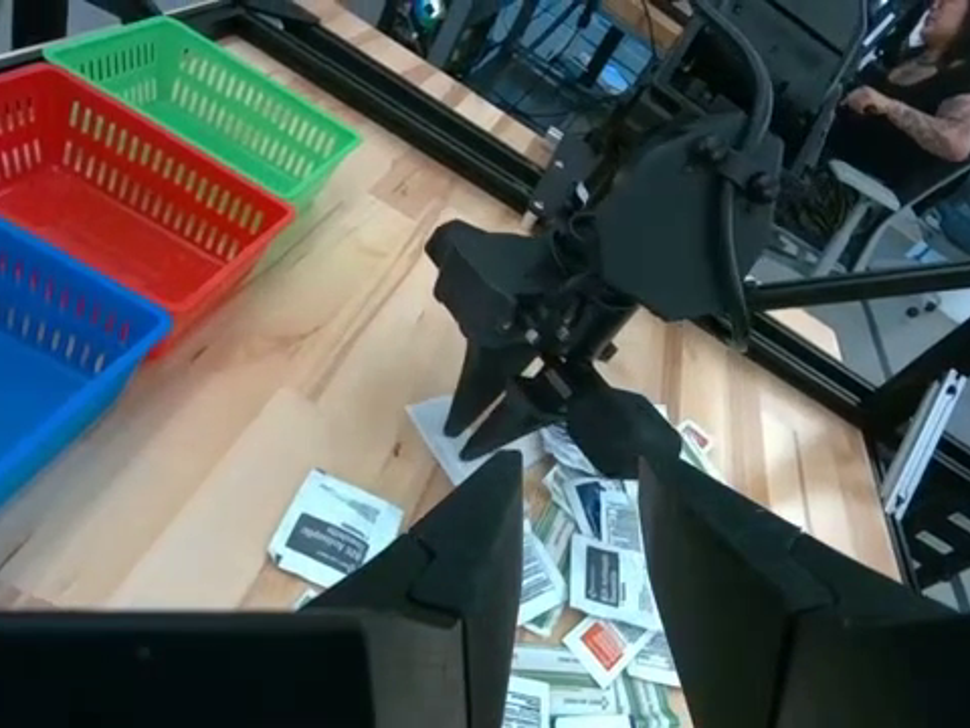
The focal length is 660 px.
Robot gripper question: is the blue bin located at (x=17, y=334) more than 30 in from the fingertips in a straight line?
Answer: No
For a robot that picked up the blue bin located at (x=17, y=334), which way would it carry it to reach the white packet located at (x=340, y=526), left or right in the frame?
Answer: Right
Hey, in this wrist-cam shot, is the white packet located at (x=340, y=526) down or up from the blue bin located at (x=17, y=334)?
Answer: Down
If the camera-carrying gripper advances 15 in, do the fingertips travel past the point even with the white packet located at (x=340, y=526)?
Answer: Yes
